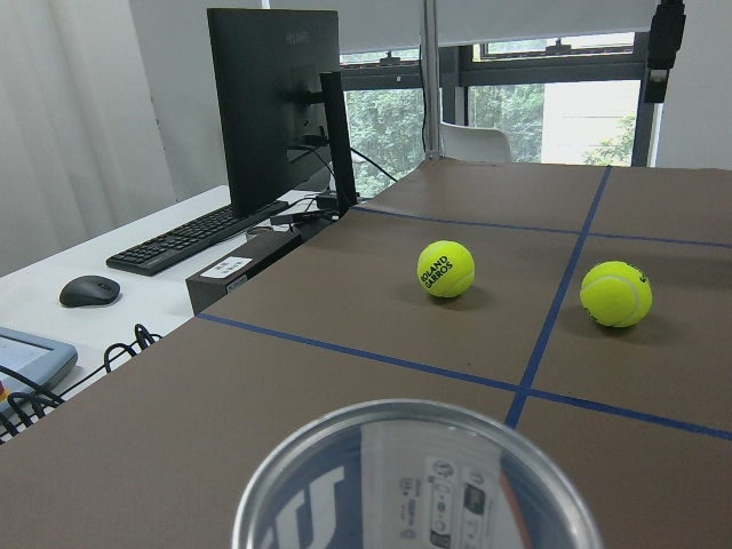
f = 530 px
When you look at this picture and think about how far things are from the camera, which would you say is nearer, point <301, 69> or point <390, 327>?
Point <390, 327>
Work out how far point <365, 315> is from the camera's viewpoint. Roughly is fine. Say it as you would aloud.
Sixty-two centimetres
the depth at point <255, 313>? Roughly is fine. Say it as you would aloud.
Sixty-five centimetres
From the camera, how far is point <597, 445>? Roughly is fine. Say it as you would aloud.
Forty-one centimetres
Measure point <597, 445> to point <301, 69>, straight line. Roughly is fine. Say it as you would aloud.
Eighty-six centimetres
What's nearer the camera in this picture, point <646, 450> or point <32, 439>?
Point <646, 450>
Work out how far point <255, 313> is from point <390, 327>. Roughly is fine. Say it as you would aloud.
Seventeen centimetres
Using depth, how far is point <32, 439> from point <365, 315>? Roughly is fine. Say it as you would aloud.
Thirty-five centimetres
